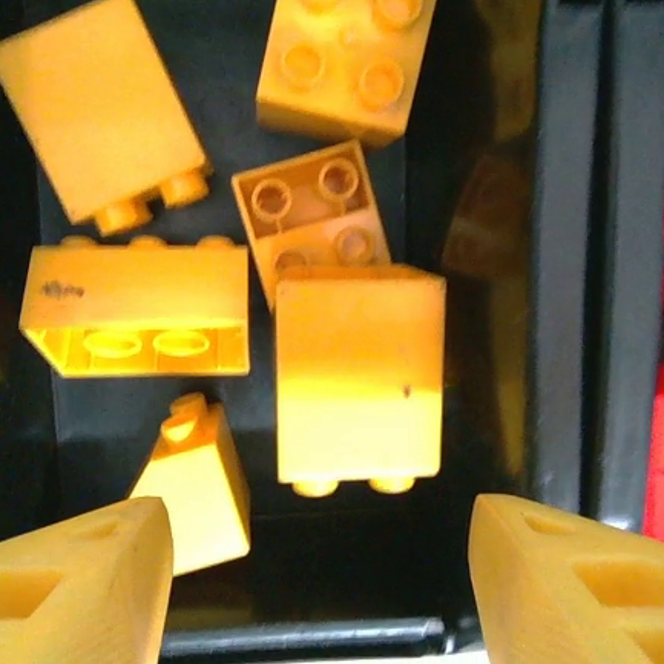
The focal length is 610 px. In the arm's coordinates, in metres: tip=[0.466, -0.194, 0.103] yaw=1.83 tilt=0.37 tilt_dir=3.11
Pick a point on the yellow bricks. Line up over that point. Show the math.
Yellow bricks: pixel (359, 399)
Going straight down, the gripper lands at: (306, 471)
Error right in the picture ≈ 0.010 m
Error up in the picture ≈ 0.014 m
Picture right, in the arm's axes = (cos(yaw), sin(yaw)) = (cos(1.83), sin(1.83)) = (-0.256, 0.967)
Picture up, in the arm's axes = (-sin(yaw), cos(yaw)) = (-0.967, -0.256)
Move = error right * picture right + error up * picture up = 0.010 * (-0.256, 0.967) + 0.014 * (-0.967, -0.256) = (-0.016, 0.006) m
Goal = tip + move = (0.466, -0.194) + (-0.016, 0.006) = (0.450, -0.188) m
Length of the move = sqrt((-0.016)^2 + 0.006^2) = 0.017 m
Lined up before the move (within 0.02 m)? 0.017 < 0.02, so yes
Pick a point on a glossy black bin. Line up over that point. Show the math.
Glossy black bin: pixel (571, 244)
Going straight down, the gripper lands at: (306, 471)
Error right in the picture ≈ 0.038 m
Error up in the picture ≈ 0.044 m
Picture right, in the arm's axes = (cos(yaw), sin(yaw)) = (cos(1.83), sin(1.83)) = (-0.256, 0.967)
Picture up, in the arm's axes = (-sin(yaw), cos(yaw)) = (-0.967, -0.256)
Move = error right * picture right + error up * picture up = 0.038 * (-0.256, 0.967) + 0.044 * (-0.967, -0.256) = (-0.052, 0.025) m
Goal = tip + move = (0.466, -0.194) + (-0.052, 0.025) = (0.414, -0.169) m
Length of the move = sqrt((-0.052)^2 + 0.025^2) = 0.058 m
Lined up before the move (within 0.02 m)? 0.058 >= 0.02, so no
